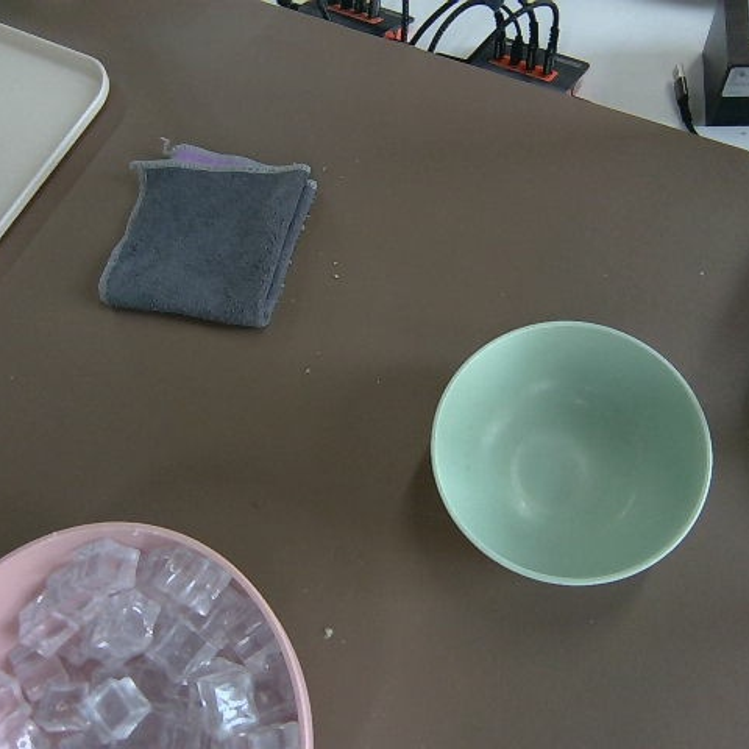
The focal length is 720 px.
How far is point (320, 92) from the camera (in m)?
0.538
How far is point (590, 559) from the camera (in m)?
0.354
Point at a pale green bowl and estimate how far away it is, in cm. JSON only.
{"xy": [570, 443], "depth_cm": 40.2}
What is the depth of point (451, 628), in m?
0.387
